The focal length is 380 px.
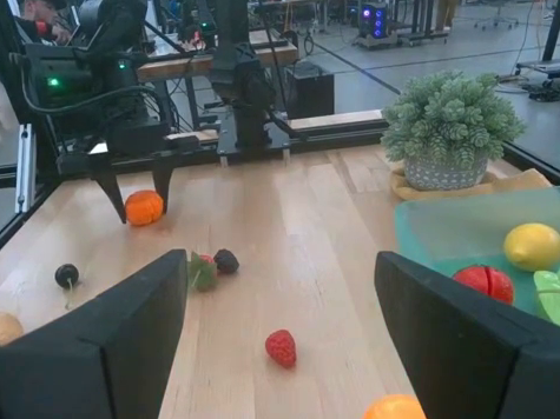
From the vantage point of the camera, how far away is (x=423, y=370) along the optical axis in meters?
0.086

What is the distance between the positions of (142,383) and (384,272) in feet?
0.215

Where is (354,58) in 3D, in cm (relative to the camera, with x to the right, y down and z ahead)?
(89.9, -185.2, 470.4)

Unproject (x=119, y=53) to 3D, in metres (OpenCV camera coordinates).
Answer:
(-0.193, -0.188, 0.441)

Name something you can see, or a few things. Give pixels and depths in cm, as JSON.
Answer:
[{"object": "yellow lemon", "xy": [532, 245], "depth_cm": 35.2}, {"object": "pumpkin", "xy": [144, 207], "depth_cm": 48.9}]

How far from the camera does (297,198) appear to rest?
53.6cm

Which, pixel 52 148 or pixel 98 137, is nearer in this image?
pixel 98 137

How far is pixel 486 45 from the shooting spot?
14.978 ft

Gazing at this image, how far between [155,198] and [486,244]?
1.282 feet

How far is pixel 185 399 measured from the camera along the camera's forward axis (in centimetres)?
27.9

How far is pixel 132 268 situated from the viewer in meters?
0.421

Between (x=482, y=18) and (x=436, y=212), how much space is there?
5.973 meters

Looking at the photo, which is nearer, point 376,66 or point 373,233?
point 373,233

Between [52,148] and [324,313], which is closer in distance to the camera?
[324,313]

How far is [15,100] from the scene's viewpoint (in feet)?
1.882

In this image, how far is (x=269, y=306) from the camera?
0.358 m

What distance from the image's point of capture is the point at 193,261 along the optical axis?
0.369 meters

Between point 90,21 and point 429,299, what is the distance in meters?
0.504
